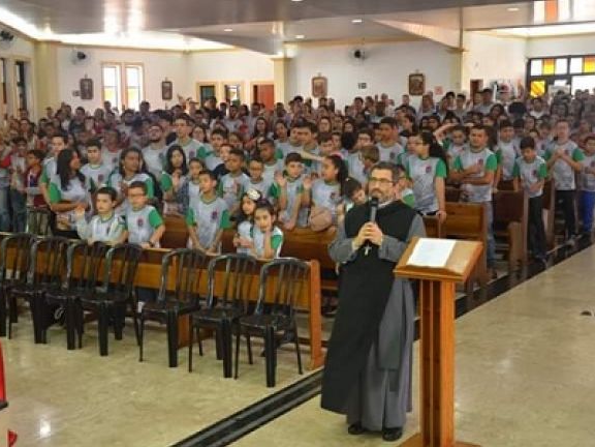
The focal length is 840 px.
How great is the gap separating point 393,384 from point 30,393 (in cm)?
265

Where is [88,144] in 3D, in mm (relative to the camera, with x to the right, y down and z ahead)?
(-2275, -860, 9119)

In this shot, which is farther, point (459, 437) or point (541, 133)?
point (541, 133)

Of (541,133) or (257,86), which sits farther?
(257,86)

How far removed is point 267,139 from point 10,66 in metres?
12.1

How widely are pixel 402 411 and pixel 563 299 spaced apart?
3.80m

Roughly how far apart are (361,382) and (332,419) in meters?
0.58

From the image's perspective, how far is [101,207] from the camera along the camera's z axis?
7209 mm

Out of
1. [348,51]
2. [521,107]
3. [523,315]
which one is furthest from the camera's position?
[348,51]

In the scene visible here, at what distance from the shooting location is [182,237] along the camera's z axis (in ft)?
27.2

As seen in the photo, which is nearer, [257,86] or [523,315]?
[523,315]

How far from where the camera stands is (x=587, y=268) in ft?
30.9

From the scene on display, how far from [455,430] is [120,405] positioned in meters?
2.20

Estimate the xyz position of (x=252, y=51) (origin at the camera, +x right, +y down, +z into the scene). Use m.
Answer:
(-1.33, -5.10, 24.99)

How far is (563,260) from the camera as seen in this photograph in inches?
388

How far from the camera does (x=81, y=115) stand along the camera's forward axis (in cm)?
1535

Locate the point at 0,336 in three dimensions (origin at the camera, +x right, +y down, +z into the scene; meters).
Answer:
(-2.58, 0.98, 7.27)

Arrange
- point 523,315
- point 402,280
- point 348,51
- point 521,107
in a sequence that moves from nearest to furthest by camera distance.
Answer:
1. point 402,280
2. point 523,315
3. point 521,107
4. point 348,51

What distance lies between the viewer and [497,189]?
997 cm

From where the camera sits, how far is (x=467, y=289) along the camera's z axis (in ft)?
27.6

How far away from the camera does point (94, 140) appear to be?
9230 millimetres

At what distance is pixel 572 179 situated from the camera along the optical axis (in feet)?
35.1

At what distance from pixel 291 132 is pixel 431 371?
19.5 ft
